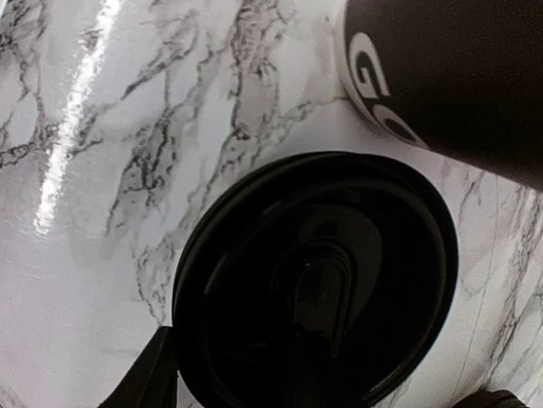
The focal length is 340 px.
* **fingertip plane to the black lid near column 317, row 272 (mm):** 18
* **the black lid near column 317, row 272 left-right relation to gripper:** right
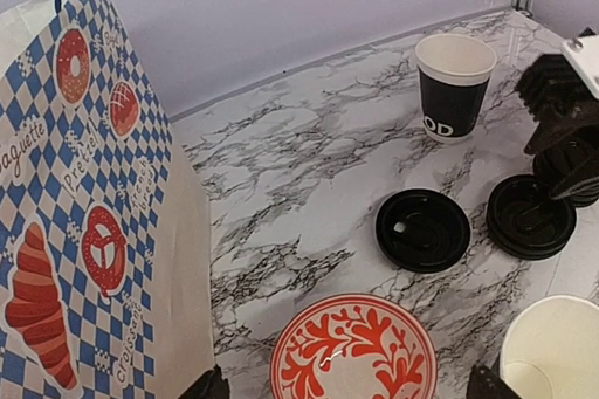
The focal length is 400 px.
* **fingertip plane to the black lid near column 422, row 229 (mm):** 262
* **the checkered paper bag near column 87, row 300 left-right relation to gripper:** left
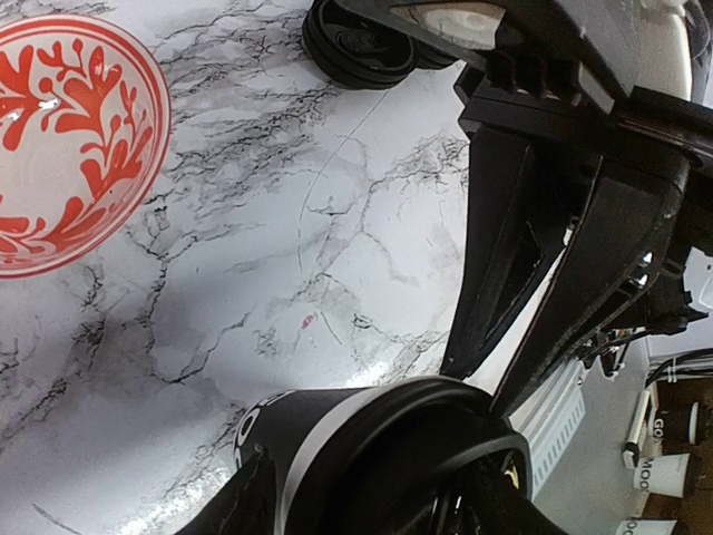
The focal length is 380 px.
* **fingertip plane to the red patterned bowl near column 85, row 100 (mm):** 93
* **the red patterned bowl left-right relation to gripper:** left
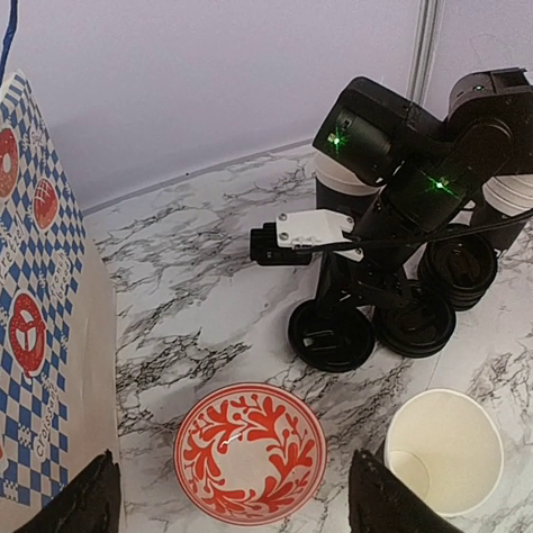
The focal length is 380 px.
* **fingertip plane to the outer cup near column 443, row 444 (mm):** 116
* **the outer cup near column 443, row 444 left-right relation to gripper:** right
